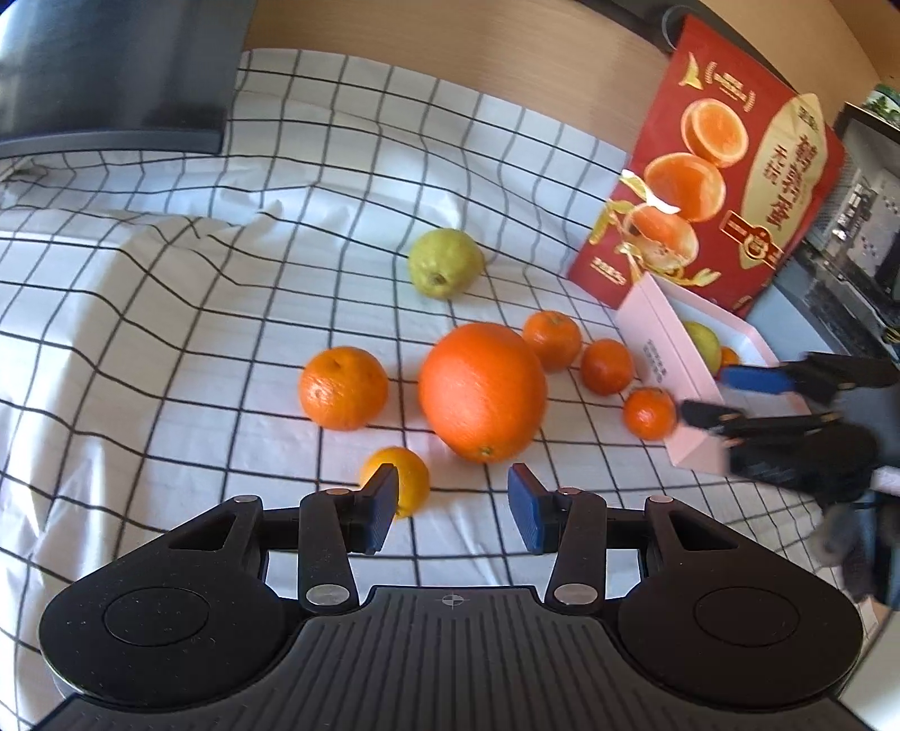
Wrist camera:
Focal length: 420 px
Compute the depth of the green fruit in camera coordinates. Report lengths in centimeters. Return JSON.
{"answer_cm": 30.9}

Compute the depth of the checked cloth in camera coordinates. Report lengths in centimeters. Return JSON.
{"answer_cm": 22.1}

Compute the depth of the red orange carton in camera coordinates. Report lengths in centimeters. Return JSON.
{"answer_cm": 33.0}

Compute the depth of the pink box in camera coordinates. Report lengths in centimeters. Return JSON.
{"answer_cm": 36.1}

